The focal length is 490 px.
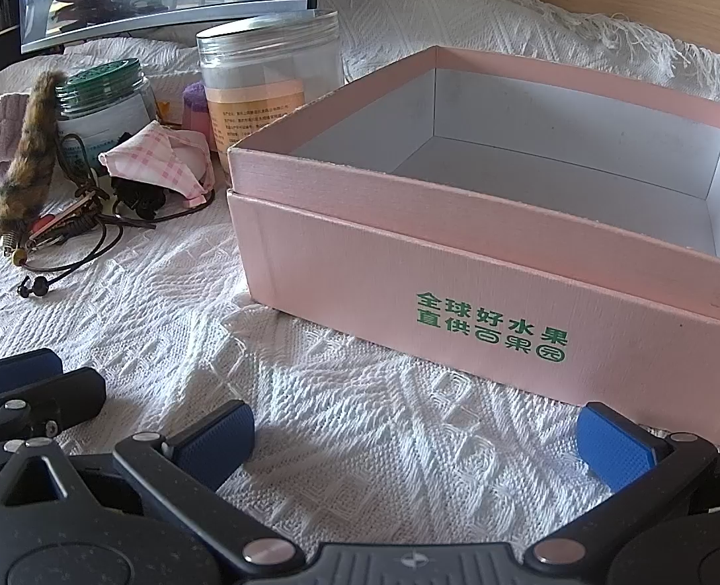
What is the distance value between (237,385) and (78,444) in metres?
0.067

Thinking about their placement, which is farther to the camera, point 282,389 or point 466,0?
point 466,0

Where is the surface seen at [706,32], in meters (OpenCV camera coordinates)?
(0.268, -0.209, 0.278)

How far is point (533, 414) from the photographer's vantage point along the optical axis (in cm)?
15.4

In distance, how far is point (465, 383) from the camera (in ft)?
0.547

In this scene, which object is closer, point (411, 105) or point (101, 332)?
point (101, 332)

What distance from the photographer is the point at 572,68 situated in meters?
0.247

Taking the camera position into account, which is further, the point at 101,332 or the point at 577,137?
the point at 577,137

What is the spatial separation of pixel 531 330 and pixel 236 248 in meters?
0.154

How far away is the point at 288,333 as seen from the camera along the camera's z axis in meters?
0.192

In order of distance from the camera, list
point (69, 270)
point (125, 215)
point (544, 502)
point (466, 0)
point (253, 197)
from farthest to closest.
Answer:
point (466, 0)
point (125, 215)
point (69, 270)
point (253, 197)
point (544, 502)

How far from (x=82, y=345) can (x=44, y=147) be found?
0.551ft

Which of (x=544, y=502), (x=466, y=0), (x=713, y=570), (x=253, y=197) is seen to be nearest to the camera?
(x=713, y=570)

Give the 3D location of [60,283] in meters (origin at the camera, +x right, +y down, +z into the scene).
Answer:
(-0.159, -0.004, 0.226)

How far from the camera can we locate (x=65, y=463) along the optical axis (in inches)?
2.91

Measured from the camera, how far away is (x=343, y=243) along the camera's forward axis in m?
0.149

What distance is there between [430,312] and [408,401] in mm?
37

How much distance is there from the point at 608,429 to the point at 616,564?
0.203 feet

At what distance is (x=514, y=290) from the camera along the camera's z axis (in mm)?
128

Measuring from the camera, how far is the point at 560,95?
261mm

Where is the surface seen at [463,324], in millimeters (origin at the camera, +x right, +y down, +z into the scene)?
(31, 10, 146)

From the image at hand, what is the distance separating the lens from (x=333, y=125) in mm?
201

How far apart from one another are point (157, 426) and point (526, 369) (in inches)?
5.00
